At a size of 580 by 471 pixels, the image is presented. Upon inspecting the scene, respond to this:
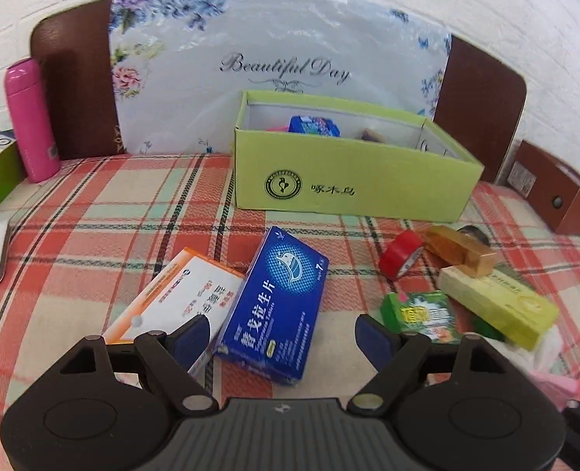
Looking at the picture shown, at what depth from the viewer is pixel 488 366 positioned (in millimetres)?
69

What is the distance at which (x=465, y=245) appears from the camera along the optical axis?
24.0 cm

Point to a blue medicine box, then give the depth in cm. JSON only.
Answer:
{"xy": [278, 308], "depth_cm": 18.4}

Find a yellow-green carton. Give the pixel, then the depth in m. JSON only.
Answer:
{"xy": [499, 300], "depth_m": 0.193}

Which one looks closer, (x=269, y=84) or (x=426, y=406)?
(x=426, y=406)

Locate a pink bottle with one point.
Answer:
(30, 118)

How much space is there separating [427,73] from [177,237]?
412 millimetres

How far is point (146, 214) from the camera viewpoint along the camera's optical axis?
10.83 inches

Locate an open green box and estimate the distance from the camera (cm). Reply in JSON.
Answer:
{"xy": [344, 172], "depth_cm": 27.4}

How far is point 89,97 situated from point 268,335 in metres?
0.42

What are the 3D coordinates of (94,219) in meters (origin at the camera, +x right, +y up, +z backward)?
(-0.211, 0.020, -0.259)

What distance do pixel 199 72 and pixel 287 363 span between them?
0.36 m

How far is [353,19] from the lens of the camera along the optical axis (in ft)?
0.98

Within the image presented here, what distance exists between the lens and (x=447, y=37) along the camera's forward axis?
310mm

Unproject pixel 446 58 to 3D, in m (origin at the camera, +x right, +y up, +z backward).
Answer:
(0.240, 0.274, -0.332)

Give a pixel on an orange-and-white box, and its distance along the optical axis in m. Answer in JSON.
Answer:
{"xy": [185, 292], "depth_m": 0.192}

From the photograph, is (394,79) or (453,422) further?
(394,79)

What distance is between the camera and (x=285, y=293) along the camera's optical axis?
195 mm

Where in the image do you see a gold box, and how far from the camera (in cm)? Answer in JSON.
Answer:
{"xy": [460, 250], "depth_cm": 24.2}

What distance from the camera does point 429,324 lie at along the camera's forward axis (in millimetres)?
194

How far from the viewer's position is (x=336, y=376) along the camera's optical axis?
0.584 ft

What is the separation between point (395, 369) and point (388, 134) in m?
0.40

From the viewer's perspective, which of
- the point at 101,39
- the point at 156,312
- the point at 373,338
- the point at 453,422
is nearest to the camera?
the point at 453,422
